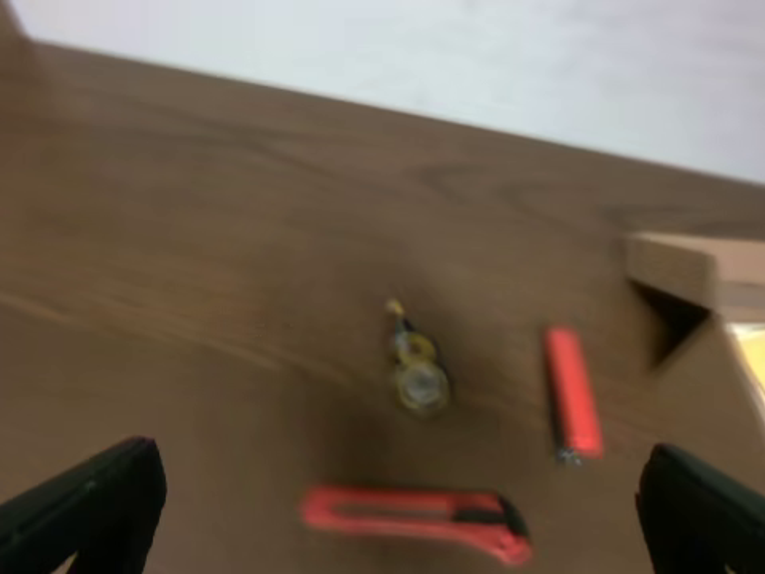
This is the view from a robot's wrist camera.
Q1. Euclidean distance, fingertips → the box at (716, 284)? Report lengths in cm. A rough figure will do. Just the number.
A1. 33

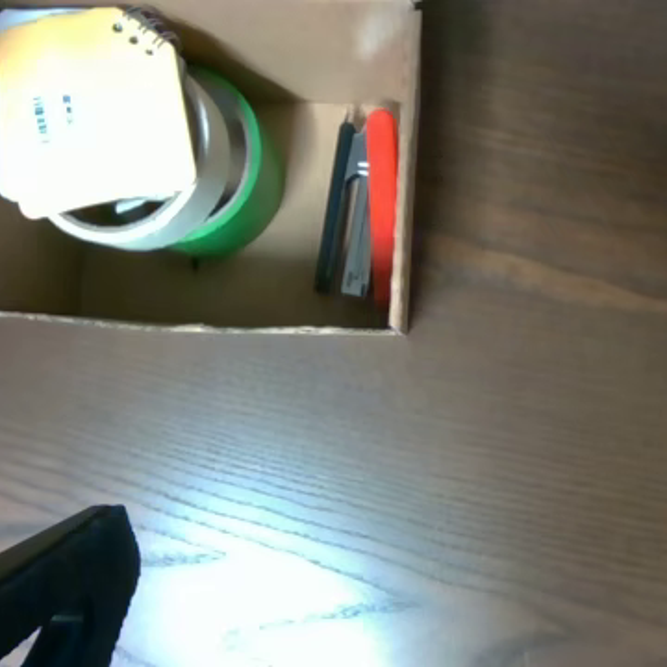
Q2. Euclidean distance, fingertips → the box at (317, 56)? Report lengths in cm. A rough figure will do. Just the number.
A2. 26

